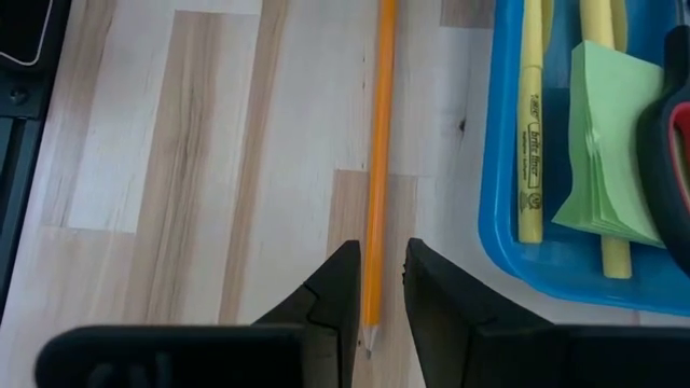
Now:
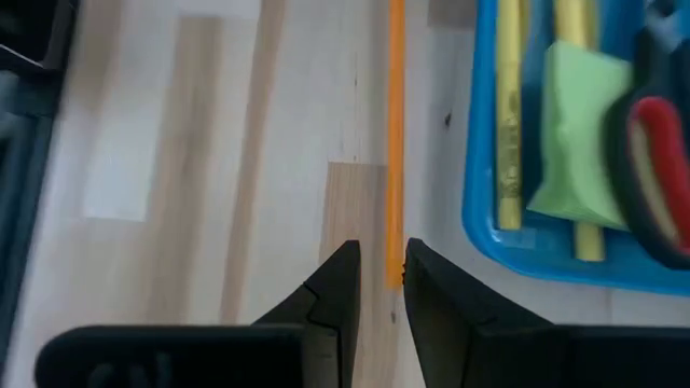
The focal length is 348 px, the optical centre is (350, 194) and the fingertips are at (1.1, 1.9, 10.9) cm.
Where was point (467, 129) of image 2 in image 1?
[485, 133]
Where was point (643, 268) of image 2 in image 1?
[676, 289]
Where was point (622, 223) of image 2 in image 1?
[656, 238]
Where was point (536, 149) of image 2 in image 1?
[561, 156]
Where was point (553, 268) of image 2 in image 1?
[578, 287]
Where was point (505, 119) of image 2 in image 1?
[526, 124]
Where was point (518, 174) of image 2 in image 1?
[539, 183]
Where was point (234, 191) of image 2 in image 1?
[233, 199]
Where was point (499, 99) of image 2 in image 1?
[521, 102]
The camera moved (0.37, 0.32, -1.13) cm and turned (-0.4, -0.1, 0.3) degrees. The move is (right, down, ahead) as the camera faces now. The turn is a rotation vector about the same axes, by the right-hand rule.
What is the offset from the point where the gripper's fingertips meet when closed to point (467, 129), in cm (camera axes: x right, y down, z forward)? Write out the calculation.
Match in image 1: (485, 133)
Lens distortion: small
With the camera's turn undone = (485, 133) rotated by (0.4, 0.1, -0.3) degrees = (486, 130)
Parallax in x = 486 - 467 = 19 px
Pixels from centre = 486 - 350 = 136 px
Depth = (focal length × move right - pixels from centre × move ahead) / parallax = (348 × 0.37 - 136 × (-1.13)) / 19 = (128.76 - (-153.68)) / 19 = 282.44 / 19 = 14.9 cm
Right of the camera = (x - centre x) × depth / focal length = (467 - 350) × 14.9 / 348 = 5.0 cm
Down from the camera = (y - centre y) × depth / focal length = (129 - 194) × 14.9 / 348 = -2.8 cm
Offset = (right, down, depth) - fingertips = (5.0, -2.8, 14.9) - (1.1, 1.9, 10.9) = (3.9, -4.7, 4.0) cm
Between the fingers? no
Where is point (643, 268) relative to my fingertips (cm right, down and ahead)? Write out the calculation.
Match in image 1: (676, 289)
Lens distortion: small
With the camera's turn undone = (676, 289) rotated by (0.4, 0.1, -0.3) degrees = (677, 285)
Parallax in x = 677 - 643 = 34 px
Pixels from centre = 677 - 350 = 327 px
Depth = (focal length × move right - pixels from centre × move ahead) / parallax = (348 × 0.37 - 327 × (-1.13)) / 34 = (128.76 - (-369.51)) / 34 = 498.27 / 34 = 14.7 cm
Right of the camera ≈ 12.6 cm
Down from the camera ≈ 3.2 cm
Offset = (right, down, depth) - fingertips = (12.6, 3.2, 14.7) - (1.1, 1.9, 10.9) = (11.5, 1.3, 3.8) cm
Between the fingers? no
